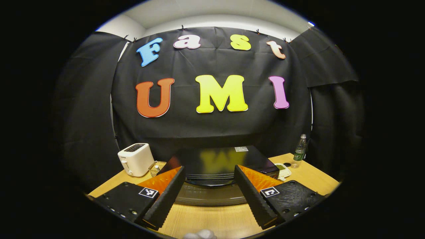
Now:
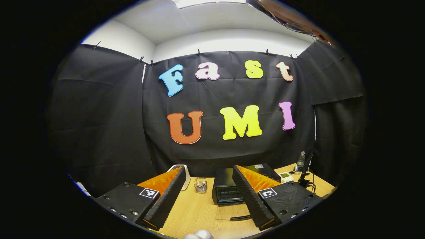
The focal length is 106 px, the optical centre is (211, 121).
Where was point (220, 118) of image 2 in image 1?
[195, 87]
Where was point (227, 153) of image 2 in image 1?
[202, 131]
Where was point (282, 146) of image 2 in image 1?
[273, 129]
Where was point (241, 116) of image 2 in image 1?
[221, 85]
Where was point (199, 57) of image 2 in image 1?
[181, 31]
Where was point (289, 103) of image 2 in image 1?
[281, 79]
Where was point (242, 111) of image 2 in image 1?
[222, 80]
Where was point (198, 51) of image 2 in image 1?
[181, 26]
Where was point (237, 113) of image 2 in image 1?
[216, 81]
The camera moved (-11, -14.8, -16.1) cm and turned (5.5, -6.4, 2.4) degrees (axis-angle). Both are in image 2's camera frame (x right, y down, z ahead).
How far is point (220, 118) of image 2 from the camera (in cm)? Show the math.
In image 1: (195, 87)
Lens distortion: too large to triangulate
Depth by eye ~ 80.0 cm
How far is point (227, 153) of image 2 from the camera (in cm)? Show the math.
In image 1: (202, 131)
Lens distortion: too large to triangulate
Depth by eye ~ 77.2 cm
